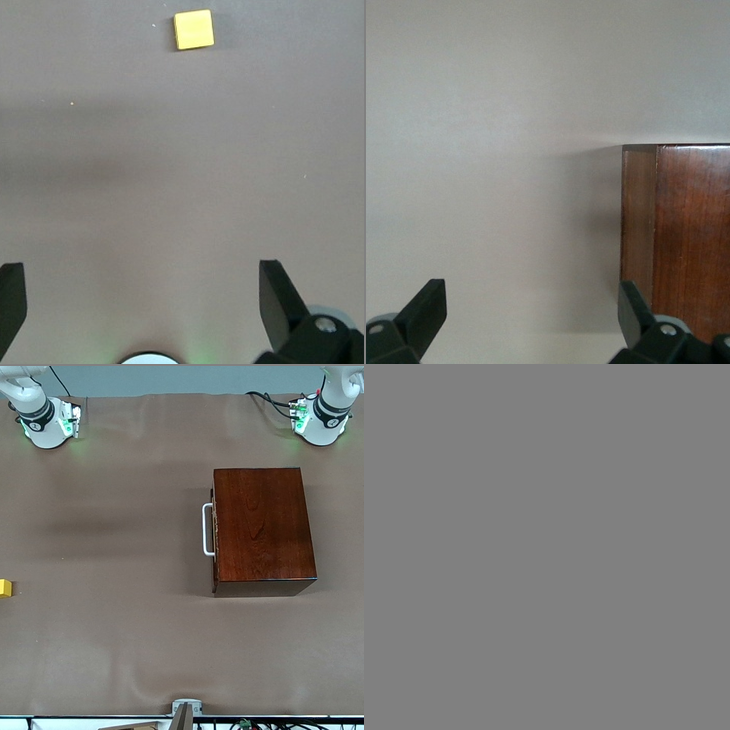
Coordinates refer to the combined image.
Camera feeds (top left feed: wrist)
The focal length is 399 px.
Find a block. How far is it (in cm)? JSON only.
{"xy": [192, 29], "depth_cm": 55.8}
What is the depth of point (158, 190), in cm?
64.6
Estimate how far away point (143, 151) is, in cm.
63.2
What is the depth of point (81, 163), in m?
0.633
